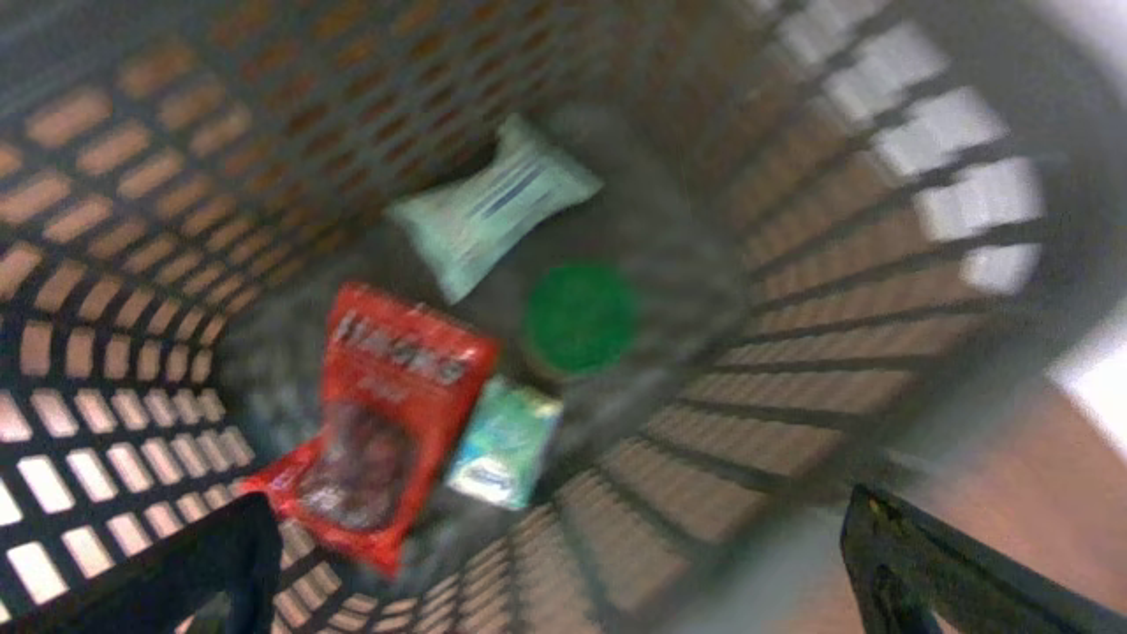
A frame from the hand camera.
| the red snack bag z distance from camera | 38.1 cm |
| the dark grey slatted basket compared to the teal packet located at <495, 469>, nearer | the dark grey slatted basket |
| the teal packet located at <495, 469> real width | 5.2 cm |
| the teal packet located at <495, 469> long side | 7.7 cm |
